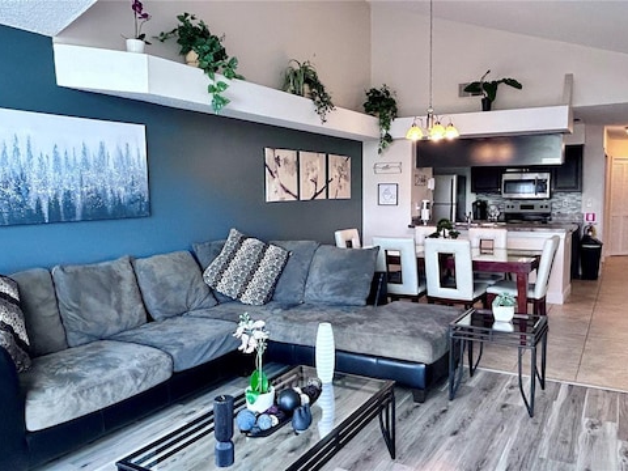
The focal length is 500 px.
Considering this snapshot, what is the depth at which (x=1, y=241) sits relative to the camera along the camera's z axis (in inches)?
126

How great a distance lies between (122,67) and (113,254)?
1.34 meters

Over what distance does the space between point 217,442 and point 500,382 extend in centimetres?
227

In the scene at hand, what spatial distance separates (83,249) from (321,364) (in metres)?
2.11

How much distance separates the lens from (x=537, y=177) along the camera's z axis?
757 centimetres

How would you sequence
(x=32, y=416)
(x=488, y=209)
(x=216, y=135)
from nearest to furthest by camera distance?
(x=32, y=416) < (x=216, y=135) < (x=488, y=209)

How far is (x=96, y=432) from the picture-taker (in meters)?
2.66

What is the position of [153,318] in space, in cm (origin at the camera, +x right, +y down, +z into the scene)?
(-114, 59, 368)

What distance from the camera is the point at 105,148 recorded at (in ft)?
12.2

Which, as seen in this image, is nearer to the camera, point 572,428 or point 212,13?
point 572,428

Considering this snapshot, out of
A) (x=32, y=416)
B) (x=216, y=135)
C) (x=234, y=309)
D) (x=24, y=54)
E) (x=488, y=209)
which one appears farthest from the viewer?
(x=488, y=209)

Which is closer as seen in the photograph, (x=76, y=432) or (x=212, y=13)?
(x=76, y=432)

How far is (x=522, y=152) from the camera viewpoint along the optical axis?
6.10 m

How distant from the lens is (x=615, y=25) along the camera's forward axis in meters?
4.43

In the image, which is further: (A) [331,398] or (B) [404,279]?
(B) [404,279]

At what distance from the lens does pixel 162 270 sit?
150 inches

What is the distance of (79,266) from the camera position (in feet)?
11.2

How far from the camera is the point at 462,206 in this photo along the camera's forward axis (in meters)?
8.27

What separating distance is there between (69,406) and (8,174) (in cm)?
154

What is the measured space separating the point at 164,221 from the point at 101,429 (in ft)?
6.20

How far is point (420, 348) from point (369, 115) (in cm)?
402

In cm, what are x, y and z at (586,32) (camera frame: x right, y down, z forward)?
(280, -209, 495)

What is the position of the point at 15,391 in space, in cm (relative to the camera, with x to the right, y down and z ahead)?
(-131, 69, 231)
